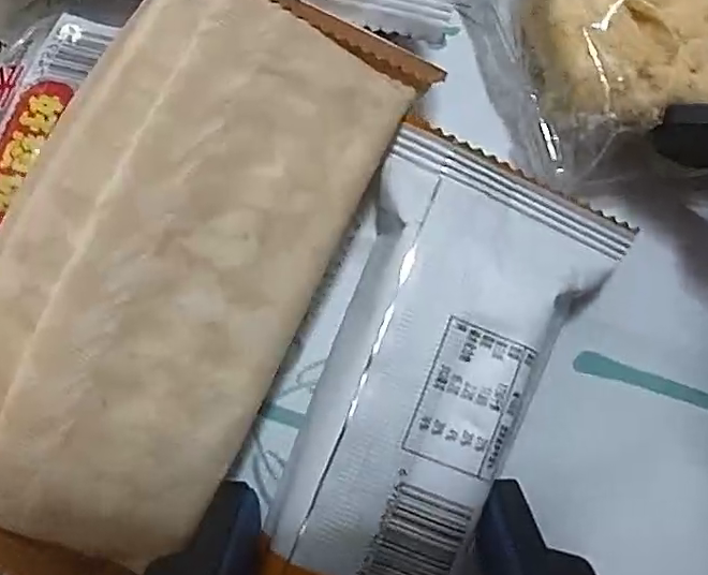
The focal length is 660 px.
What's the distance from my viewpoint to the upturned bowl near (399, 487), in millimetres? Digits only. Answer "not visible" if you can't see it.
not visible

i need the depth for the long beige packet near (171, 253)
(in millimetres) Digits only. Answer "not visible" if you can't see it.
109

